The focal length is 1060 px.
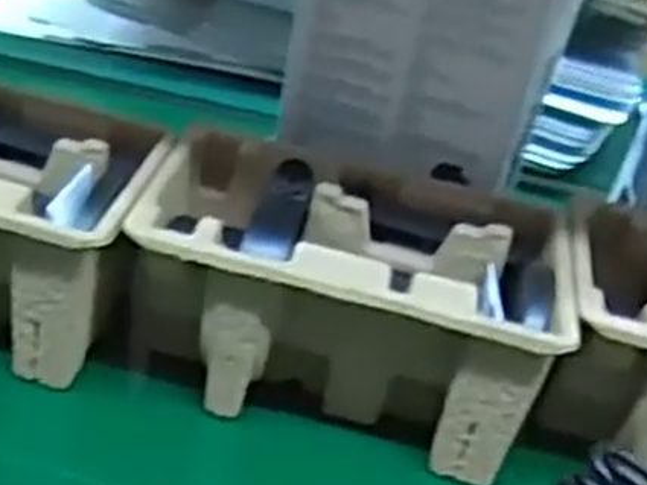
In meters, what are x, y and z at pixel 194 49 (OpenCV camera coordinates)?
(-0.123, -0.184, 1.004)

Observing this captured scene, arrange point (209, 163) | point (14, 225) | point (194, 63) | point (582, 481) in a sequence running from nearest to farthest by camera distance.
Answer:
point (582, 481) → point (14, 225) → point (209, 163) → point (194, 63)

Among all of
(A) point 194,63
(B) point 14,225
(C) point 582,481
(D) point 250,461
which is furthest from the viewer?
(A) point 194,63

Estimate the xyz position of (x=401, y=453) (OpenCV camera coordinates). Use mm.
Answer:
(42, 114, 583)

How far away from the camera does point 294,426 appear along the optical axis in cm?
58.8

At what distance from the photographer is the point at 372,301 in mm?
508

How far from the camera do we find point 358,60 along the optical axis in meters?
0.679

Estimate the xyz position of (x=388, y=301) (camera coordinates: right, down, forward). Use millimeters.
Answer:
(31, 28, 509)

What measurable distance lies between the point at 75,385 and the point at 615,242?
32.0 centimetres

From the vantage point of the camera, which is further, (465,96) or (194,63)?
(194,63)

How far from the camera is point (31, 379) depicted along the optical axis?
1.862ft

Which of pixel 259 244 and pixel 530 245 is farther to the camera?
pixel 530 245

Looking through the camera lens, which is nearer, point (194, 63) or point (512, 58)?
point (512, 58)

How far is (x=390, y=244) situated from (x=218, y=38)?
441mm

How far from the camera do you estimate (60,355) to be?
56.2cm

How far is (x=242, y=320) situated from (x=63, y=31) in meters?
0.551

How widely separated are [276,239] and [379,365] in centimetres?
9.0

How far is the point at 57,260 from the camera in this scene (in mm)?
520

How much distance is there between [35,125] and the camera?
0.629m

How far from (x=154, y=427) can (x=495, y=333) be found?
7.56 inches

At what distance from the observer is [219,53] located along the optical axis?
100.4 centimetres

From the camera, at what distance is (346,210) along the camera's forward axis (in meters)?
0.601

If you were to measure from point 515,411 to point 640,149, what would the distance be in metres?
0.340
